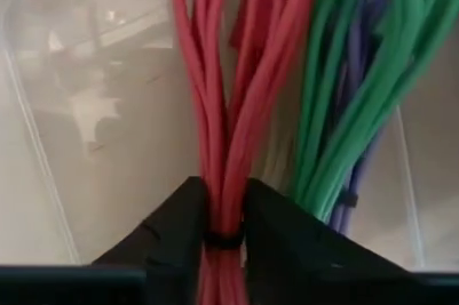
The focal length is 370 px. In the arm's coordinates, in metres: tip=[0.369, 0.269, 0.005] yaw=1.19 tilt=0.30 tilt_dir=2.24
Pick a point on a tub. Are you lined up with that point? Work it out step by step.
Tub: pixel (80, 115)
Where the gripper would land: (220, 193)
Error right in the image ≈ -0.041 m
Error up in the image ≈ 0.022 m
Image right, in the arm's axes = (cos(yaw), sin(yaw)) = (cos(1.19), sin(1.19)) = (0.372, 0.928)
Image up, in the arm's axes = (-sin(yaw), cos(yaw)) = (-0.928, 0.372)
Move = error right · image right + error up · image up = -0.041 · (0.372, 0.928) + 0.022 · (-0.928, 0.372) = (-0.036, -0.030) m
New position = tip + move = (0.369, 0.269) + (-0.036, -0.030) = (0.333, 0.239) m
Length of the move = √((-0.036)² + (-0.030)²) = 0.047 m
Lined up (within 0.02 m)? 0.047 ≥ 0.02, so no
